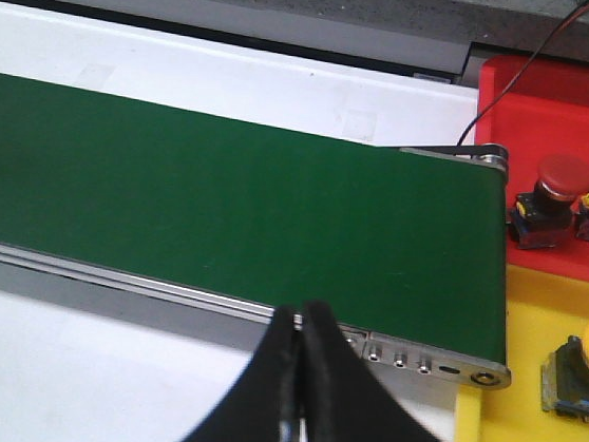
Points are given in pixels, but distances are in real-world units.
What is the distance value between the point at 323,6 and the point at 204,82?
5.58 inches

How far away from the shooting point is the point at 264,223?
341 millimetres

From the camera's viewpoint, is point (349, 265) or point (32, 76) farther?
point (32, 76)

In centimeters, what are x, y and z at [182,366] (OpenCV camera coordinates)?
(-7.5, 9.7, 35.3)

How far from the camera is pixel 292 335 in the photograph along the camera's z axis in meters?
0.097

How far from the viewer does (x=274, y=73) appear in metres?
0.545

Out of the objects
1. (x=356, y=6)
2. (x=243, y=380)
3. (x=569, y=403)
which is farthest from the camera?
(x=356, y=6)

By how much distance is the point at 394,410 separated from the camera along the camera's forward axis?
0.242 feet

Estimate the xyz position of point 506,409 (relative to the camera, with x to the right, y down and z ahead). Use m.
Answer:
(0.135, 0.121, 0.339)

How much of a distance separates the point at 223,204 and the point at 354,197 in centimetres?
8.9

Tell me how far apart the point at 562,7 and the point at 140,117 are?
1.235 feet

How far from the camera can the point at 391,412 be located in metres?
0.073

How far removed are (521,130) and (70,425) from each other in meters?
0.448

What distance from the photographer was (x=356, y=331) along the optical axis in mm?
298

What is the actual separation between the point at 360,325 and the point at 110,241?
163 millimetres

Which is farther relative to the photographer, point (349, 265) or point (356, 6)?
point (356, 6)

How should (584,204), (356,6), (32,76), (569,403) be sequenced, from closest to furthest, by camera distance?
(569,403)
(584,204)
(356,6)
(32,76)

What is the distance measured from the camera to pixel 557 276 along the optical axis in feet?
1.202

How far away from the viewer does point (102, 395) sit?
1.121 ft

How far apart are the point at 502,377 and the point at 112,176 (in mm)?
276

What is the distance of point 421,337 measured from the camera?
0.295 metres

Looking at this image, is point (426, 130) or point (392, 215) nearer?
point (392, 215)

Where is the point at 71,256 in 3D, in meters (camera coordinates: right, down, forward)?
(-0.136, 0.022, 0.321)
